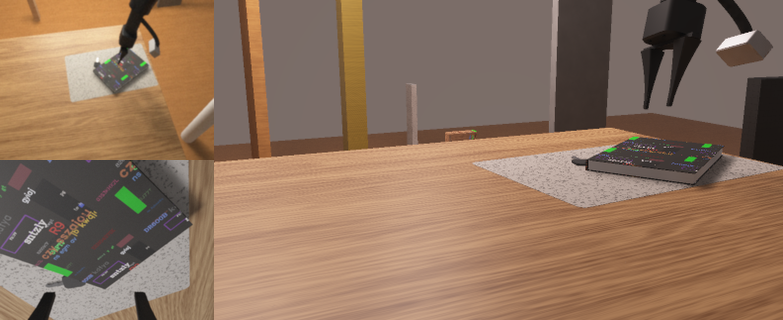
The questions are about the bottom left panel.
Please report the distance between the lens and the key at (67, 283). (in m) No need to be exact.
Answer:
Approximately 0.22m.
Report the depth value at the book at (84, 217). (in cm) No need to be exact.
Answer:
I'd estimate 15cm.
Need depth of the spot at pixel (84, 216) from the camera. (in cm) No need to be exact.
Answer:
Estimated at 14cm.
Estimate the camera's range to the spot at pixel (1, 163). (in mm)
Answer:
That's 108mm.
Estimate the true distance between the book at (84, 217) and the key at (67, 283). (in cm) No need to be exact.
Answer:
Best guess: 11cm.
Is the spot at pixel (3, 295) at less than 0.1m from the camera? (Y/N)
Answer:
N
